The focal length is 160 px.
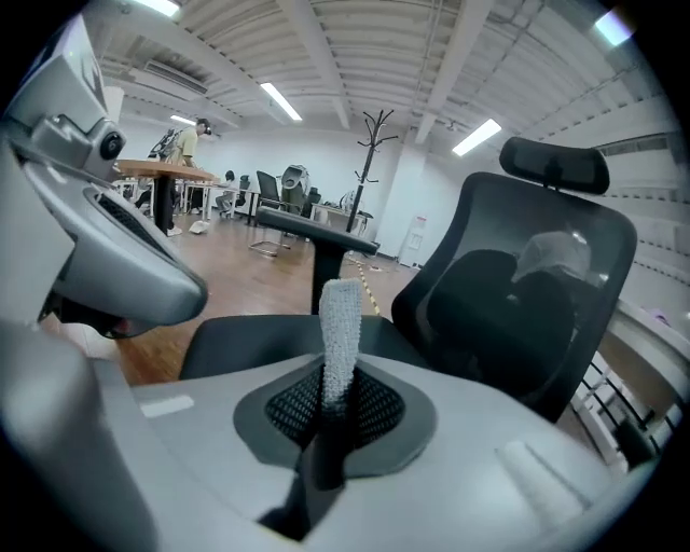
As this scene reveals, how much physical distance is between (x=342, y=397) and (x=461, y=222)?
49.3 cm

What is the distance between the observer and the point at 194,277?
0.207 feet

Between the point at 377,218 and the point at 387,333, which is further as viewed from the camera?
the point at 377,218

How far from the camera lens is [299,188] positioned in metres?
2.46

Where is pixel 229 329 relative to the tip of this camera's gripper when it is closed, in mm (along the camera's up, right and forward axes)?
(-33, -163, 104)

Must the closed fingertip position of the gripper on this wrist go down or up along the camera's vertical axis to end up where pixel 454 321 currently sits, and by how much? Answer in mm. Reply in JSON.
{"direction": "down", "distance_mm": 59}

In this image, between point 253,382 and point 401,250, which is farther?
point 401,250

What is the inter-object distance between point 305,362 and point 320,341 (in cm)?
18.8

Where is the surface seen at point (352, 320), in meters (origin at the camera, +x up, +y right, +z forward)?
(-0.027, 0.006, 0.089)

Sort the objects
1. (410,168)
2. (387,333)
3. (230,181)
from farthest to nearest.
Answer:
(230,181), (410,168), (387,333)

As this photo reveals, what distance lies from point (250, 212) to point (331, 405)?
4.27 meters

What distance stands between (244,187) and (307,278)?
12.096 ft

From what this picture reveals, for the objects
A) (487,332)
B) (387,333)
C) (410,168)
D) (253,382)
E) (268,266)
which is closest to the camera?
(253,382)

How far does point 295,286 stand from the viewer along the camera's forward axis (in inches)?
55.21

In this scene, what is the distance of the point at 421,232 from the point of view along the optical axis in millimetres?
3288

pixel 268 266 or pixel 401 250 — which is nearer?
pixel 268 266

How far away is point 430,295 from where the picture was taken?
0.37 meters

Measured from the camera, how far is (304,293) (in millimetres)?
1322

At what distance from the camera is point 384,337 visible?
1.149 ft

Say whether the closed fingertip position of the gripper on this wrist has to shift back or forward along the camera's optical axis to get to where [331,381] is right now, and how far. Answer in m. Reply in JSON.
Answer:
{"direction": "back", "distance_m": 0.030}

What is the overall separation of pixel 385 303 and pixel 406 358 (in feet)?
4.14

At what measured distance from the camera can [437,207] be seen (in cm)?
313.4

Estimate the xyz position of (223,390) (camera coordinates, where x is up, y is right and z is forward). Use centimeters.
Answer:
(-4.5, -4.5, 4.5)

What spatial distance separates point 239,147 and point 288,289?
469.9 centimetres

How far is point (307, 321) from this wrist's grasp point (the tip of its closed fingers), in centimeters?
19.9

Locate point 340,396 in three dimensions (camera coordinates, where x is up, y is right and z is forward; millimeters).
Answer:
(-68, -1, 77)

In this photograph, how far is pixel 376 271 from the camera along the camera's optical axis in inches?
98.46
